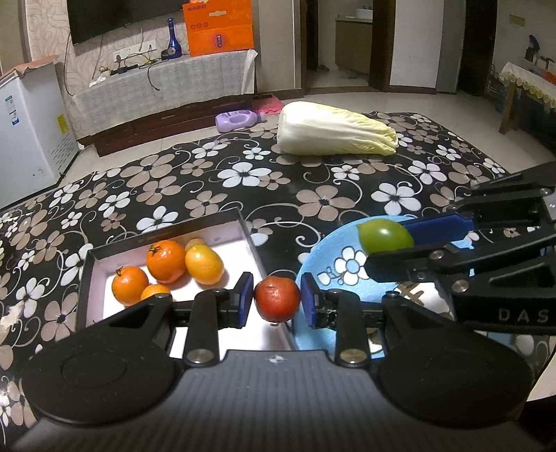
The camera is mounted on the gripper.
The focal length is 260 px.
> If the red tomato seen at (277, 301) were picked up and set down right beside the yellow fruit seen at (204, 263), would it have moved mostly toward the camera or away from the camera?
Away from the camera
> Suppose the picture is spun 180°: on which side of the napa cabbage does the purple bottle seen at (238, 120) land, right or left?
Right
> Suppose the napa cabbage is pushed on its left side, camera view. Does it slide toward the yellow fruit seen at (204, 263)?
No
